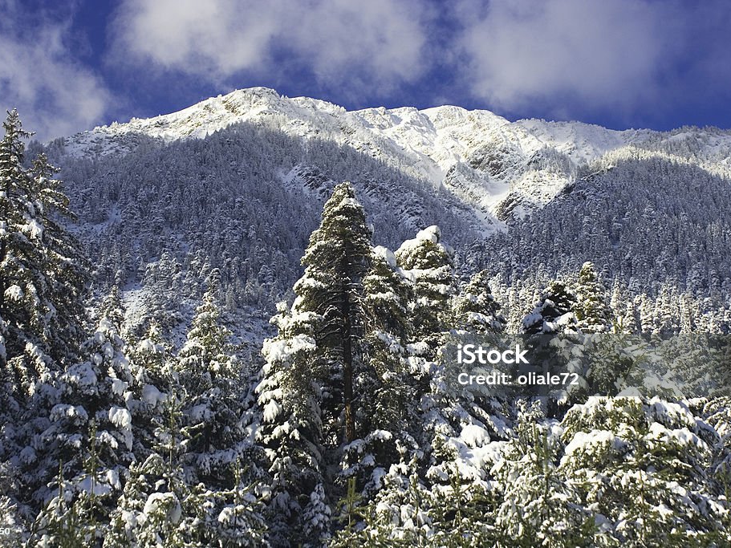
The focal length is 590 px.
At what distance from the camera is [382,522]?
755cm

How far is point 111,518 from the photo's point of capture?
880cm

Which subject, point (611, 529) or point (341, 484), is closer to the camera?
point (611, 529)

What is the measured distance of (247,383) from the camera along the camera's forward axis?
18.8 metres

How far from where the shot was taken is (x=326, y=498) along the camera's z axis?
1439cm

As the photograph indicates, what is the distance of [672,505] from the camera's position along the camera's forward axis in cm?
705

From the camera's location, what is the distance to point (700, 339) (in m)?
29.5

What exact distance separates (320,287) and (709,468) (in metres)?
9.74

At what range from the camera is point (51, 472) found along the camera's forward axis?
41.8 ft

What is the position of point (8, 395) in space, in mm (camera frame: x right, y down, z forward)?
(-8169, 2793, 13386)

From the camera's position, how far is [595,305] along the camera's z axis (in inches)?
1180

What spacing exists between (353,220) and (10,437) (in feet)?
31.5

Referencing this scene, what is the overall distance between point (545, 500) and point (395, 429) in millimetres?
9234

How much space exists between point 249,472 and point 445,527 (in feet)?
25.8

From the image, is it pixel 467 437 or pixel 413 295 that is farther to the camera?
pixel 413 295

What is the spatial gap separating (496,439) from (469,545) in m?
11.7

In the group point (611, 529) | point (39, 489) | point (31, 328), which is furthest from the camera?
point (31, 328)

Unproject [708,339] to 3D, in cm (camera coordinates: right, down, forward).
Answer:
(1602, 307, 2731)

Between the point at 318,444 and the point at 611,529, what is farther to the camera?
the point at 318,444

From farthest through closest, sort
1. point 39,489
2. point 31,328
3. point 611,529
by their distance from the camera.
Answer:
1. point 31,328
2. point 39,489
3. point 611,529

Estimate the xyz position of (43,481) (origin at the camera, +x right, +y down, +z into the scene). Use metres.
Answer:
(-6.95, 4.47, 12.64)

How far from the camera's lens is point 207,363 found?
16.5 m

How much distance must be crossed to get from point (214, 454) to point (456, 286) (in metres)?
10.2
